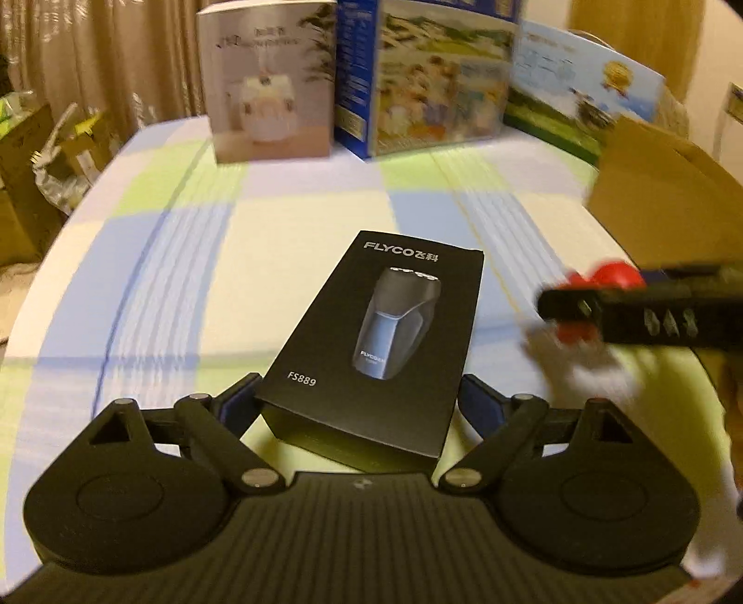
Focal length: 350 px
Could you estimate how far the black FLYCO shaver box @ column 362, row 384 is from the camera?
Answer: 13.3cm
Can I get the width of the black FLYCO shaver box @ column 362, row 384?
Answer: 7.4cm
